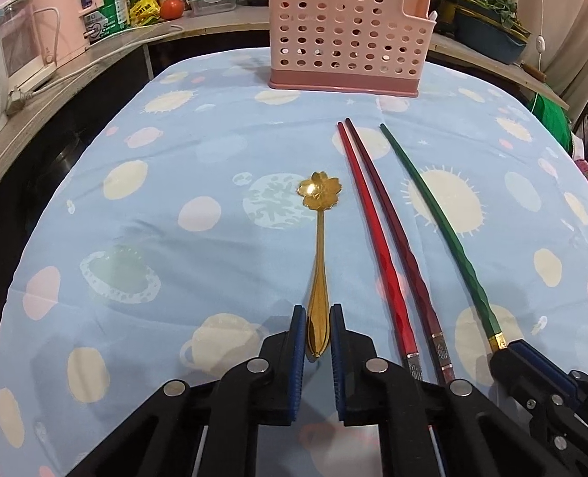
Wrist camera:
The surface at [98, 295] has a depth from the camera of 13.7 cm.
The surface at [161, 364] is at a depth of 11.7 cm.
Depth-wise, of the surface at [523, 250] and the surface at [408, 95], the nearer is the surface at [523, 250].
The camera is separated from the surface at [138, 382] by 11.0 cm.
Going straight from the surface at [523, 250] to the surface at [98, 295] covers 29.4 cm.
